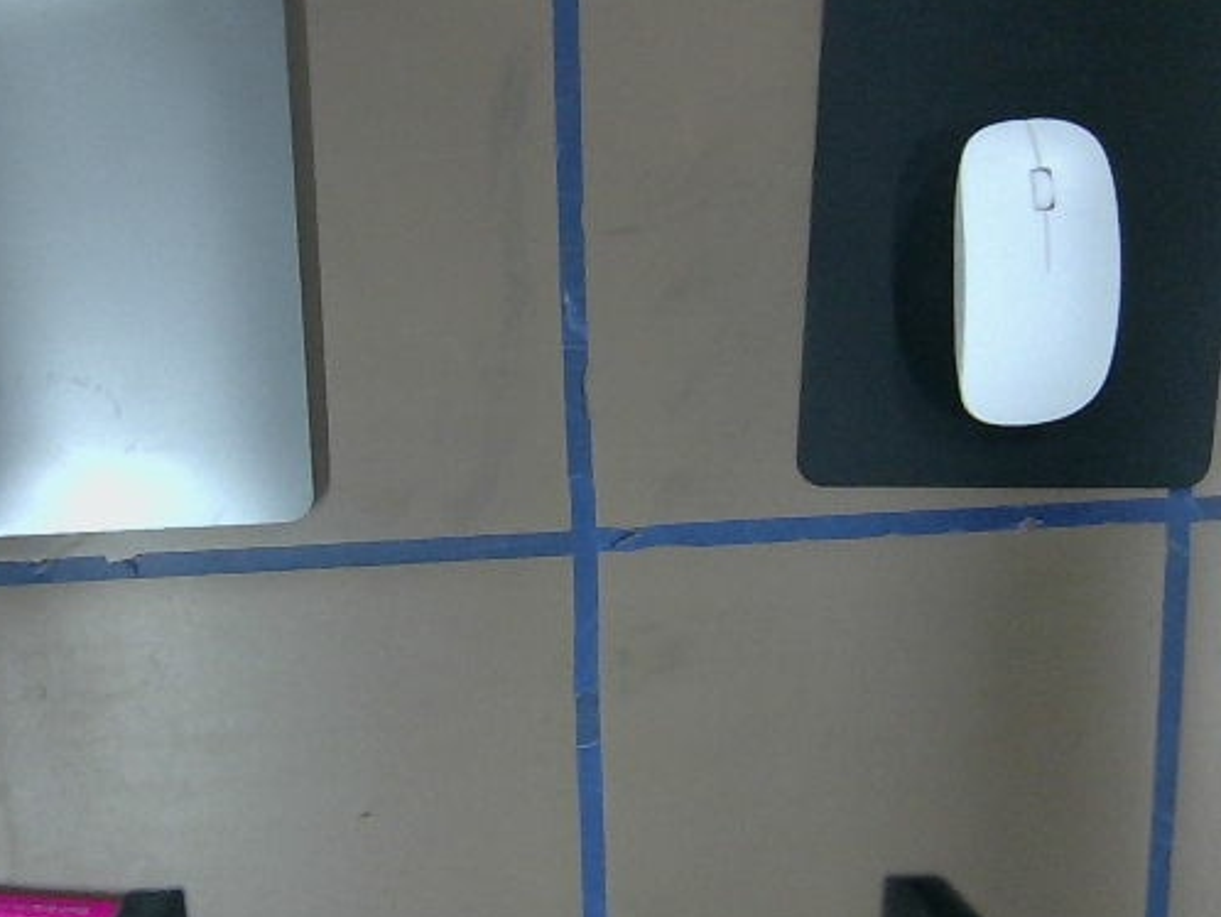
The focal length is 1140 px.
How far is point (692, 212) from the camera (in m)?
0.436
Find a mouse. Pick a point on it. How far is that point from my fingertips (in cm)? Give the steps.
Where the fingertips would meet: pixel (527, 908), depth ~ 16.0 cm
Mouse: pixel (1035, 258), depth ~ 41.3 cm
Forward = object depth - fingertip depth = 41.3 - 16.0 = 25.3 cm
Right of the fingertips ~ 20.3 cm
Down from the fingertips ~ -14.4 cm
Straight-line distance = sqrt(forward**2 + right**2 + down**2) = sqrt(25.3**2 + 20.3**2 + (-14.4)**2) = 35.5 cm
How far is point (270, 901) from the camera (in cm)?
48.0
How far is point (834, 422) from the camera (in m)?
0.449
